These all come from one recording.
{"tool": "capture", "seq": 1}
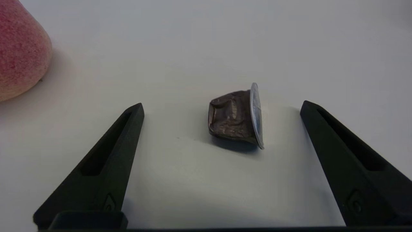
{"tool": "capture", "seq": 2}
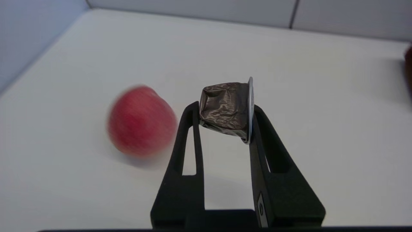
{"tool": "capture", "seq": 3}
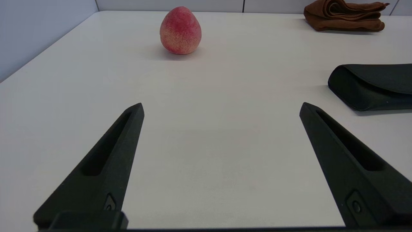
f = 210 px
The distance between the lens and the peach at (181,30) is 14 inches.
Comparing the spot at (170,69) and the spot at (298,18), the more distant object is the spot at (298,18).
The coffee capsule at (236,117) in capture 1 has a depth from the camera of 4 inches.
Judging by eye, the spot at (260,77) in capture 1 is 6 inches from the camera.
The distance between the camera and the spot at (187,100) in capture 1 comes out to 5 inches.
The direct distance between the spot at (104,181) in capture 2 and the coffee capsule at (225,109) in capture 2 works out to 8 inches.
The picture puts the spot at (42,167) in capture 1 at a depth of 5 inches.
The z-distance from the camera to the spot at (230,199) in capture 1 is 4 inches.
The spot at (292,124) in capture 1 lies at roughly 5 inches from the camera.
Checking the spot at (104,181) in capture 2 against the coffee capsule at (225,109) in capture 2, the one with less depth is the coffee capsule at (225,109) in capture 2.
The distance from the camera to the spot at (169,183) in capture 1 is 4 inches.
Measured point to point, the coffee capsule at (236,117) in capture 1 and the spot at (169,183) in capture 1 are 2 inches apart.
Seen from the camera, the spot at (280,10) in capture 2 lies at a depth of 13 inches.
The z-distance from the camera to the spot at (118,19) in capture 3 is 21 inches.
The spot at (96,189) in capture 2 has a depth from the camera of 9 inches.
